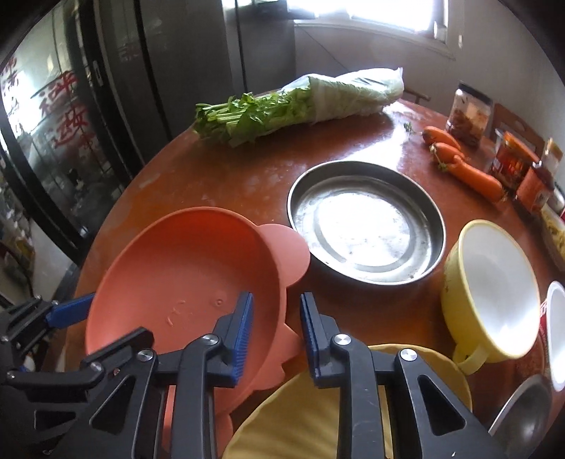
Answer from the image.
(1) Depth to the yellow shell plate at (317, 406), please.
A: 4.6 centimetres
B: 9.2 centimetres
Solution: B
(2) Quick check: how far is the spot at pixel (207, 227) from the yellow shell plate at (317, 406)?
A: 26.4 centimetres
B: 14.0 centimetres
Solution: B
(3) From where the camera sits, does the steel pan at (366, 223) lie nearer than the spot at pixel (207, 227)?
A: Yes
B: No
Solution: B
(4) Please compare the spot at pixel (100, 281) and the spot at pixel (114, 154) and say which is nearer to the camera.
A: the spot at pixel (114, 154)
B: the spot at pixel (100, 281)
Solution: B
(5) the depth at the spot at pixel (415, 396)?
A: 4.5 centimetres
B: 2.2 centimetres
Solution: A
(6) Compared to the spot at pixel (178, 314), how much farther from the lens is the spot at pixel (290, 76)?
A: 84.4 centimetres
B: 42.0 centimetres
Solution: A
